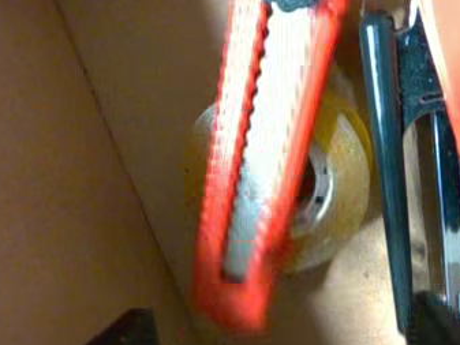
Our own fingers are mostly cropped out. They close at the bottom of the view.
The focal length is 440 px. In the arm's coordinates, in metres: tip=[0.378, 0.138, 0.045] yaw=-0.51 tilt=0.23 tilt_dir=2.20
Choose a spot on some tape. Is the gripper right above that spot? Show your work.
Tape: at (333, 194)
Where the gripper would land: (293, 260)
Gap right in the picture ≈ 0.010 m
Gap up in the picture ≈ 0.021 m
Picture right, in the arm's axes = (cos(yaw), sin(yaw)) = (cos(-0.51), sin(-0.51)) = (0.873, -0.488)
Picture up, in the arm's axes = (-sin(yaw), cos(yaw)) = (0.488, 0.873)
Move = gap right × picture right + gap up × picture up = 0.010 × (0.873, -0.488) + 0.021 × (0.488, 0.873) = (0.019, 0.013) m
Goal = tip + move = (0.378, 0.138) + (0.019, 0.013) = (0.397, 0.151) m
Length of the move = √(0.019² + 0.013²) = 0.023 m
Lined up (within 0.02 m)? 0.023 ≥ 0.02, so no
